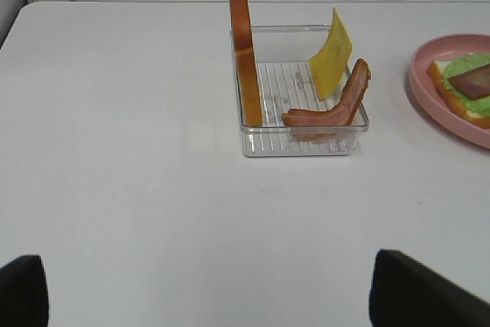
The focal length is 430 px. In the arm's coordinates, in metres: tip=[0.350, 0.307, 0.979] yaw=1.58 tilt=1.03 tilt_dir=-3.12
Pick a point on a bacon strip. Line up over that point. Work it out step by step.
Bacon strip: at (341, 116)
Going straight down, the gripper lands: below the image
Gap right in the image ≈ 0.154 m
Gap up in the image ≈ 0.302 m
Image right, in the arm's axes = (cos(yaw), sin(yaw)) = (cos(1.58), sin(1.58)) = (-0.009, 1.000)
Image up, in the arm's axes = (-sin(yaw), cos(yaw)) = (-1.000, -0.009)
Move = gap right × image right + gap up × image up = 0.154 × (-0.009, 1.000) + 0.302 × (-1.000, -0.009) = (-0.303, 0.151) m
Goal = tip + move = (0.350, 0.307) + (-0.303, 0.151) = (0.047, 0.458) m
Distance to move = √((-0.303)² + 0.151²) = 0.339 m
Lined up already (within 0.02 m)? 0.339 ≥ 0.02, so no
